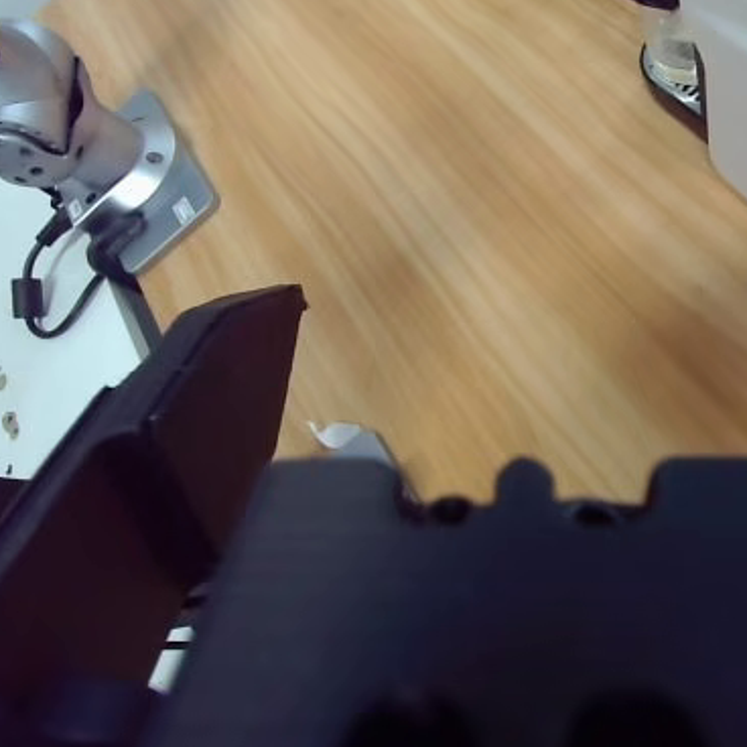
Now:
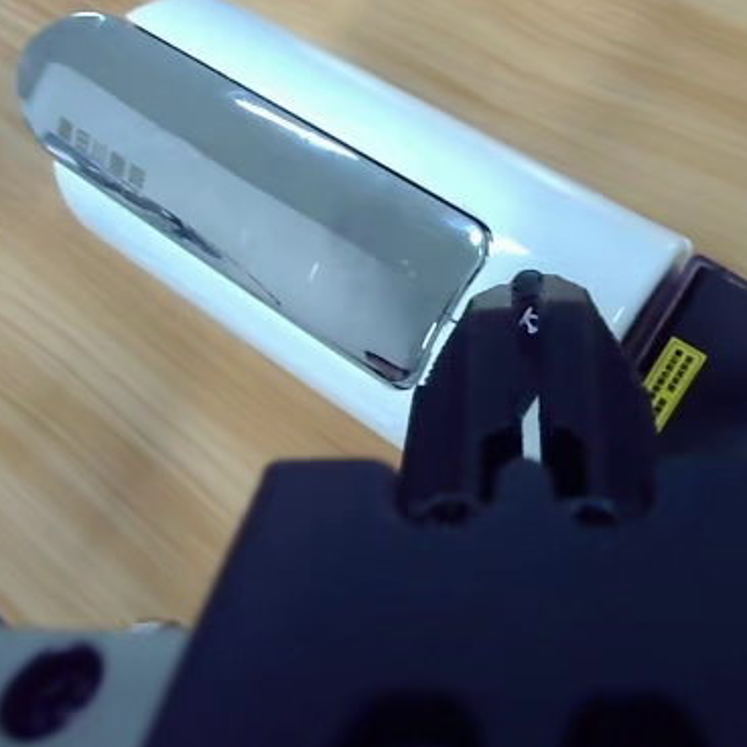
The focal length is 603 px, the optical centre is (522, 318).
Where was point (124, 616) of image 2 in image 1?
[325, 413]
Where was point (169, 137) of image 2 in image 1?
out of view
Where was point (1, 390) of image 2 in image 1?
[285, 178]
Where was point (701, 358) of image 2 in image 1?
out of view
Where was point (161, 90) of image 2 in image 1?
out of view
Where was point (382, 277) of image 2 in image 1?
out of view
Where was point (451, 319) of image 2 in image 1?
out of view
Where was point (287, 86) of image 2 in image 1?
out of view
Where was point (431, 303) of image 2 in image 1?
out of view
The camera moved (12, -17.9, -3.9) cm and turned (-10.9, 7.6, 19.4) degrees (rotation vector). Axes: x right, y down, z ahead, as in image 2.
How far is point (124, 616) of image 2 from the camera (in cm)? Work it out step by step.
Same point in image 1: (325, 413)
Lens distortion: small
With the camera's turn undone = (325, 413) rotated by (10.9, -7.6, -19.4) degrees = (264, 377)
Shift in y = 377 − 616 = -239 px
Pixels from centre = 377 − 318 = 59 px
Depth = (focal length × move down − pixels from centre × move ahead) ÷ shift = (603 × (-17.9) − 59 × (-3.9)) ÷ (-239) = (-10793.7 − (-230.1)) ÷ (-239) = -10563.6 ÷ (-239) = 44.2 cm
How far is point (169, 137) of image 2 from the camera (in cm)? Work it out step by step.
Same point in image 1: out of view, so can't triangulate
Estimated depth ≈ 17.3 cm
